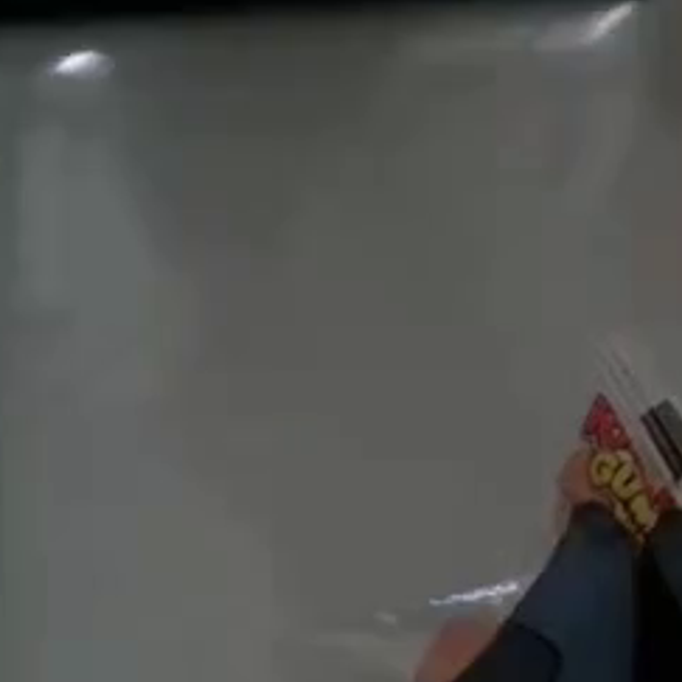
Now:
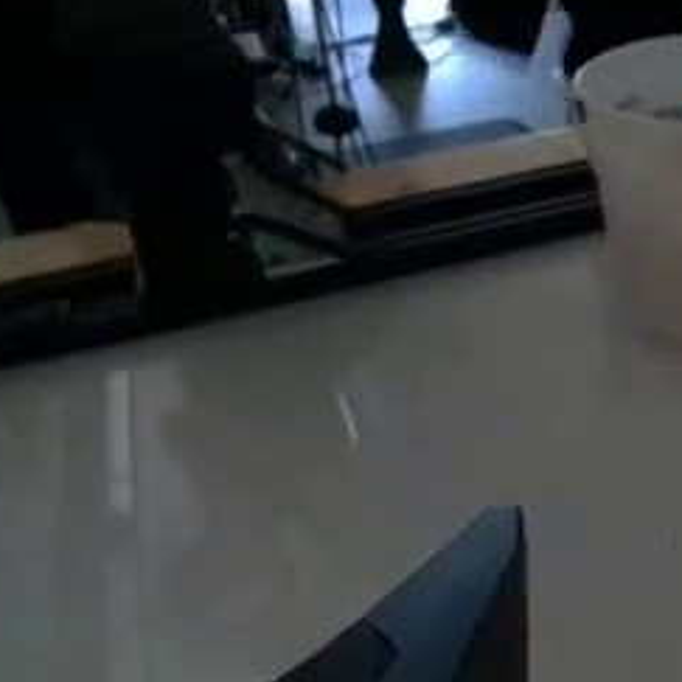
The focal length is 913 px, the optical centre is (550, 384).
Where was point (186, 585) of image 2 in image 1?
[144, 278]
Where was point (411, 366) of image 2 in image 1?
[413, 98]
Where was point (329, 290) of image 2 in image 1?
[321, 10]
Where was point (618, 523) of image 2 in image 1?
[645, 281]
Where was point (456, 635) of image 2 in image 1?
on the gripper
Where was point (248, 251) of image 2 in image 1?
out of view
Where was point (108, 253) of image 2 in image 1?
out of view
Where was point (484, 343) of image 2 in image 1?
[497, 89]
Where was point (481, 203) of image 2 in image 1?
out of view
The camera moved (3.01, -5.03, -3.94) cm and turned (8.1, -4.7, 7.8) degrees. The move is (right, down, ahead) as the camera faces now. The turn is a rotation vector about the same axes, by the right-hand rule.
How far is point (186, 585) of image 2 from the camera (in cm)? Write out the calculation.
Same point in image 1: (144, 278)
Lens distortion: small
With the camera's turn undone = (144, 278) rotated by (-8.1, 4.7, -7.8) degrees = (230, 458)
Shift in y = 458 - 585 = -127 px
Pixels from centre = 458 - 384 = 74 px
Depth = (focal length * move down - pixels from centre * move ahead) / shift = (913 * (-5.03) - 74 * (-3.94)) / (-127) = (-4592.39 - (-291.56)) / (-127) = -4300.83 / (-127) = 33.9 cm
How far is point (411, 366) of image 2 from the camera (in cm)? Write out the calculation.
Same point in image 1: (413, 98)
Lens distortion: small
With the camera's turn undone = (413, 98) rotated by (-8.1, 4.7, -7.8) degrees = (465, 252)
Shift in y = 252 - 366 = -114 px
Pixels from centre = 252 - 384 = -132 px
Depth = (focal length * move down - pixels from centre * move ahead) / shift = (913 * (-5.03) - (-132) * (-3.94)) / (-114) = (-4592.39 - 520.08) / (-114) = -5112.47 / (-114) = 44.8 cm
